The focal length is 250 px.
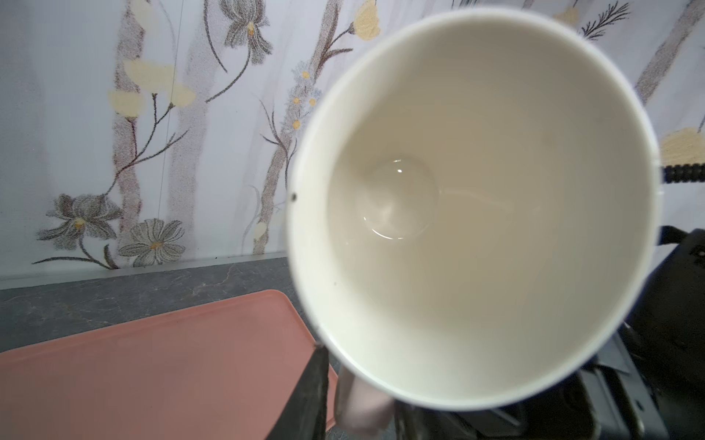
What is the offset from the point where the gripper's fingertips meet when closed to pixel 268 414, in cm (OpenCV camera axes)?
(-12.9, 20.9, 25.2)

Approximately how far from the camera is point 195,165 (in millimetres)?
472

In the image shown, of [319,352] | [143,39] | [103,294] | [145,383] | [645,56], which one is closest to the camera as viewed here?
[319,352]

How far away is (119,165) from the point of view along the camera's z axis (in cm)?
40.0

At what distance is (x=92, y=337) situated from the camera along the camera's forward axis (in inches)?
13.06

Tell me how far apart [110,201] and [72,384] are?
0.843ft

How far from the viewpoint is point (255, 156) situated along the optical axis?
54.0cm

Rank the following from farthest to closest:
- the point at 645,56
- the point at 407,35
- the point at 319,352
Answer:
the point at 645,56 → the point at 319,352 → the point at 407,35

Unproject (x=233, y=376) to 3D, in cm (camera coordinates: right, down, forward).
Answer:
(-19.1, 22.2, 36.6)

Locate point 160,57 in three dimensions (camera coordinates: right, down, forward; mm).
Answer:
(-304, -227, 372)

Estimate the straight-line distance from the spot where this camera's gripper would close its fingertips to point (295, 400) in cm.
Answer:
3.3

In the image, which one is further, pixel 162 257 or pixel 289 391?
pixel 162 257

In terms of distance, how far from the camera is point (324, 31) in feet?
1.67

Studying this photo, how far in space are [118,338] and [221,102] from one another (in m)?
0.38

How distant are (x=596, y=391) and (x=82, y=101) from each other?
574mm

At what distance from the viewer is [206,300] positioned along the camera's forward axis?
0.46 m

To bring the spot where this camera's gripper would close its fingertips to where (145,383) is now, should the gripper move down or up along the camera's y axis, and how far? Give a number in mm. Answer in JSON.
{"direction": "down", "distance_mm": 150}

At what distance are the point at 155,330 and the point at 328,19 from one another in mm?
606

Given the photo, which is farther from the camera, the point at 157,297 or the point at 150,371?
the point at 157,297

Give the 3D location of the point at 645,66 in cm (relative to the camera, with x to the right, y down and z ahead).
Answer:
(54.3, -27.0, 46.8)

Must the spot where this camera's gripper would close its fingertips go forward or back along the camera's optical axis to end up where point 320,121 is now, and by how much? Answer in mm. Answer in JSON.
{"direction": "back", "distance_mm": 42}

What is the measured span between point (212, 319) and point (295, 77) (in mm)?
466

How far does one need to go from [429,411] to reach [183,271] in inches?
22.39

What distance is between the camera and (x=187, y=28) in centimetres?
37.6

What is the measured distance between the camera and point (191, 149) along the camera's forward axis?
456 mm

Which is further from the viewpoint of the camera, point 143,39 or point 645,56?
point 645,56

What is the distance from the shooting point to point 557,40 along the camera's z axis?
0.05 metres
